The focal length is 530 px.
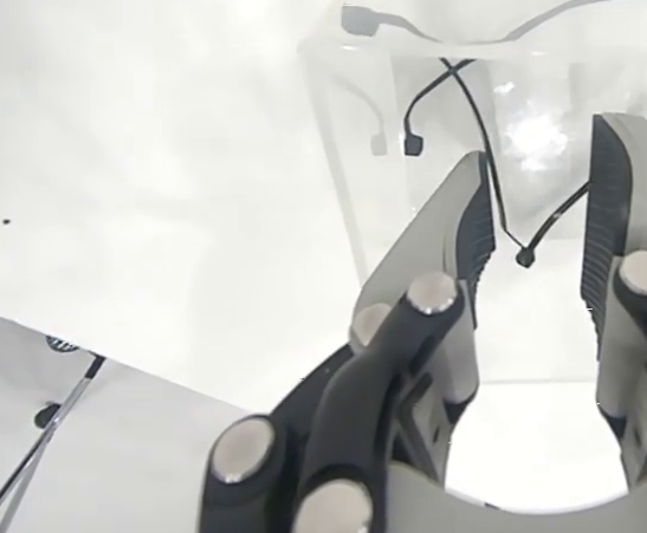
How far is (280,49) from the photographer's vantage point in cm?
12.5

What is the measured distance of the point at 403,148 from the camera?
139 mm

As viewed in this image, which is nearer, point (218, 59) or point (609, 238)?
point (609, 238)

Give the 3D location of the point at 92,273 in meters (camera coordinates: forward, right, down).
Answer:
(0.209, -0.065, -0.001)

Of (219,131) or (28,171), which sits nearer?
(219,131)

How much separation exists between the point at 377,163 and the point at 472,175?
0.139ft

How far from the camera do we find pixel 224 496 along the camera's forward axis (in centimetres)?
8.2

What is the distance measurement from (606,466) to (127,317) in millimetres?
236

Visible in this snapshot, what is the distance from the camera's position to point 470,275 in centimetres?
9.9

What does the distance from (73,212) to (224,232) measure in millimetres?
38

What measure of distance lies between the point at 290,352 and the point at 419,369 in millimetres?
153

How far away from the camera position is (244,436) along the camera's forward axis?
87 millimetres

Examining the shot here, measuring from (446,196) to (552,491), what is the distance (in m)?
0.275

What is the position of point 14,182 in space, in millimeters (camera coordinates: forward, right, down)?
(181, -75, -26)

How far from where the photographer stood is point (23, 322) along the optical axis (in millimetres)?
239

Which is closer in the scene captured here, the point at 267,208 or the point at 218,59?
the point at 218,59

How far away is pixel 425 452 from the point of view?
0.280 feet

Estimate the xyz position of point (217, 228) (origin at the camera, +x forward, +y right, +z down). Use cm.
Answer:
(18.0, -2.8, -1.3)

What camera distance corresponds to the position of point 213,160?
6.22 inches

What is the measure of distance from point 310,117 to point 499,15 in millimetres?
55

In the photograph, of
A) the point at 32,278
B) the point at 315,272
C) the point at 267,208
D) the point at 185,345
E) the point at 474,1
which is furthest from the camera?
the point at 185,345

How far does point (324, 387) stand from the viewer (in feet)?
0.297

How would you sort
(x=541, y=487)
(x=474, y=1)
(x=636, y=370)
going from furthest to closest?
(x=541, y=487)
(x=474, y=1)
(x=636, y=370)
